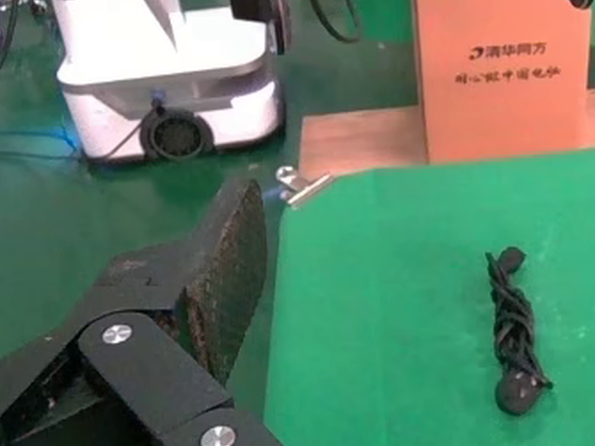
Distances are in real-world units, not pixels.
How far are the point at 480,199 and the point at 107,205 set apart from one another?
4.713 ft

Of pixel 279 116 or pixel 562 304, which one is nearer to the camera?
pixel 562 304

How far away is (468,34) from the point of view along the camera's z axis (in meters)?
1.54

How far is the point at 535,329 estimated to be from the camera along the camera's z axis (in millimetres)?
729

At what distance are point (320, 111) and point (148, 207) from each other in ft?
1.86

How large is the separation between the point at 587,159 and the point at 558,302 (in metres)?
0.27

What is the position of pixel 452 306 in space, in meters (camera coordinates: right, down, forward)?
(0.156, 0.084, 0.772)

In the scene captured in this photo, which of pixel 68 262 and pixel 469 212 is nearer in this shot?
pixel 469 212

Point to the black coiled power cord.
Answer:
(515, 334)

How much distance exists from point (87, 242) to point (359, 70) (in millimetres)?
979

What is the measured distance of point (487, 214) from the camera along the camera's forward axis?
877 mm

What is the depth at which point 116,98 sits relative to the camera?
215.3 cm

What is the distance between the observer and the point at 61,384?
0.354 feet

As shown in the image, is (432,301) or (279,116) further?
(279,116)

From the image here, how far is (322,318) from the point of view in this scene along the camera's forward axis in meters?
0.79

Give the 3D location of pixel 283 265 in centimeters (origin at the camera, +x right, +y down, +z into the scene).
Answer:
(-1.1, 4.5, 86.5)

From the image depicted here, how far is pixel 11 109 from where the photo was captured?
2.66m

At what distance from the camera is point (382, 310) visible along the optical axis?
0.79 meters
